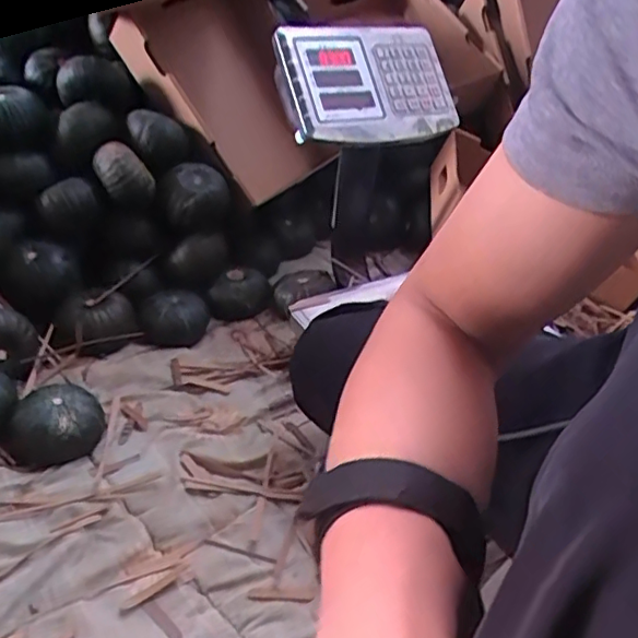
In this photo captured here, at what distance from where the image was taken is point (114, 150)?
2.891 feet

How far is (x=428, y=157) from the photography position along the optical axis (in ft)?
3.900

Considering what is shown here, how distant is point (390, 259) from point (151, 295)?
0.453 meters

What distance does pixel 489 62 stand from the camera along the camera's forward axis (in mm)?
1187

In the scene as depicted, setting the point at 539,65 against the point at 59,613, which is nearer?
the point at 539,65

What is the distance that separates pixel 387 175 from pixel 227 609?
767 mm

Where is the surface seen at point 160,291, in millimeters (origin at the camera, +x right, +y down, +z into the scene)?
(-223, -39, 889)

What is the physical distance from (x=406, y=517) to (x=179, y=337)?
2.291 ft

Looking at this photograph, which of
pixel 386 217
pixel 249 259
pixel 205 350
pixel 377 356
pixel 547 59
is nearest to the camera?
pixel 547 59

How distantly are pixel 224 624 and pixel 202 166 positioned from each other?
64.6 cm

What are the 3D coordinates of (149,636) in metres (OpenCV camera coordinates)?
(-0.143, 0.266, 0.531)

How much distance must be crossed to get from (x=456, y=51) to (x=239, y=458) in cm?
90.9

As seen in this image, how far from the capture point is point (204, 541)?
0.607 metres

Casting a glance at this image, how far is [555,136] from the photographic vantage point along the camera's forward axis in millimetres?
255

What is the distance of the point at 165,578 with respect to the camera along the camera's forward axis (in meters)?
0.567

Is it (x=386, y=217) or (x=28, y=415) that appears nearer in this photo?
(x=28, y=415)

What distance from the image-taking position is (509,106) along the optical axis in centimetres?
117.0

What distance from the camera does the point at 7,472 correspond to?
659mm

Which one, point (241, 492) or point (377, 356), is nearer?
point (377, 356)

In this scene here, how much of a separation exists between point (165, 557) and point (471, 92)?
0.963 m

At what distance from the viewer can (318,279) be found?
97.1 cm

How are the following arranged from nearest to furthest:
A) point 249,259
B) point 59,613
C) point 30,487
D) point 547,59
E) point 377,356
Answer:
point 547,59
point 377,356
point 59,613
point 30,487
point 249,259

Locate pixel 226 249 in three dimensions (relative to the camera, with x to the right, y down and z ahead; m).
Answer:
(-0.143, -0.107, 0.978)
